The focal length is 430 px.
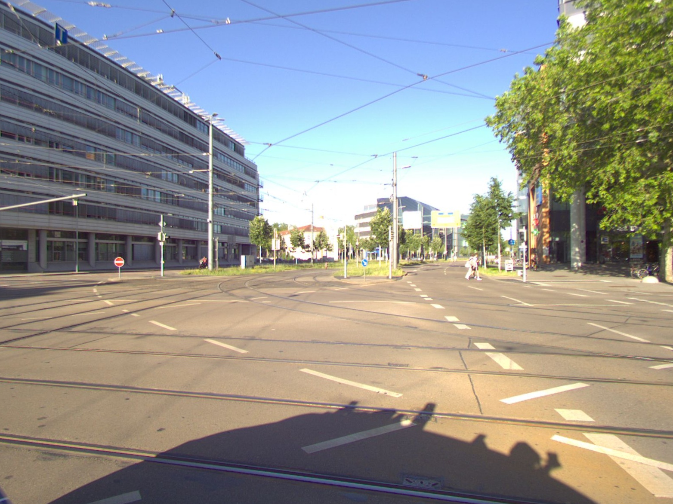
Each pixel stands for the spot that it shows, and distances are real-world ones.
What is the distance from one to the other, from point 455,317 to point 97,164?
47.9 meters

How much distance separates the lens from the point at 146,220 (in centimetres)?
5550

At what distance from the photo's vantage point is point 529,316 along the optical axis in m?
12.7

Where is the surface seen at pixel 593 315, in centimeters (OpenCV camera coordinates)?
(733, 178, 1291)

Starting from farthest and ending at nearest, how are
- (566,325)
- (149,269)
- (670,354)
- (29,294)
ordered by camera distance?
(149,269) > (29,294) > (566,325) > (670,354)

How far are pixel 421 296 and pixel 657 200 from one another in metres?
14.9

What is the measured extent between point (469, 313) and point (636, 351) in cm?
583

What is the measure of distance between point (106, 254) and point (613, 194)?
50.3m

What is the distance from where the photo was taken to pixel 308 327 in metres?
10.3

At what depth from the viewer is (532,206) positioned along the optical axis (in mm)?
61328

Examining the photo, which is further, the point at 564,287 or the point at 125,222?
the point at 125,222

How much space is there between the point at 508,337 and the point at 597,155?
2528cm

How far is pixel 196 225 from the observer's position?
2689 inches

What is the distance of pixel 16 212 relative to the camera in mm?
33242

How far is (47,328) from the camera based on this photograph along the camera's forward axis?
9760 mm

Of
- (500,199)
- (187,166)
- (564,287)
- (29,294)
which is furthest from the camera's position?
(187,166)

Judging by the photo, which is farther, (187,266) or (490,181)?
(187,266)

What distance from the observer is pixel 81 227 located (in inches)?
1766

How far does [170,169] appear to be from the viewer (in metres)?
60.9

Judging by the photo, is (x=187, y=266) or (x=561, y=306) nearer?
(x=561, y=306)

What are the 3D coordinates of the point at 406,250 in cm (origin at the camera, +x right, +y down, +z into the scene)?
(1239, -26, 7753)

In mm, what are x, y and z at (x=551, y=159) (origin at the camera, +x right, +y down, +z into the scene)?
(14955, -6340, 31217)

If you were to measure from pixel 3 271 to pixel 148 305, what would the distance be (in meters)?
34.3
